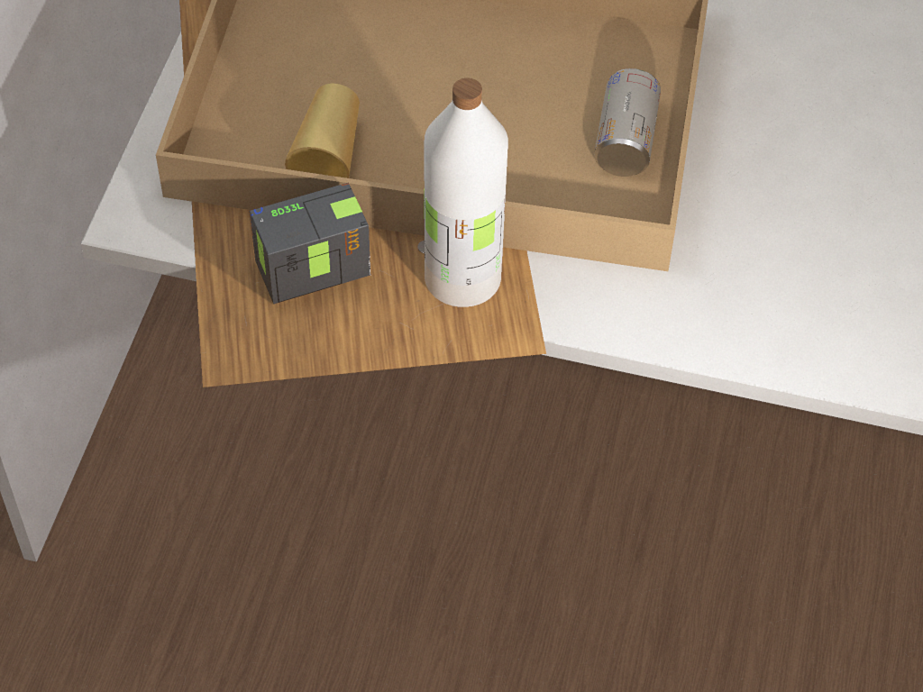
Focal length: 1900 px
the point at x=321, y=383 rearward offset from the bottle at x=464, y=199 (meters):
1.09
depth reading for the cup at x=326, y=133 (meters):
2.20
lens-to-can at x=627, y=122 distance (meters):
2.23
the point at x=279, y=295 z distance from camera (meters):
2.14
the point at x=569, y=113 camera distance (meters):
2.32
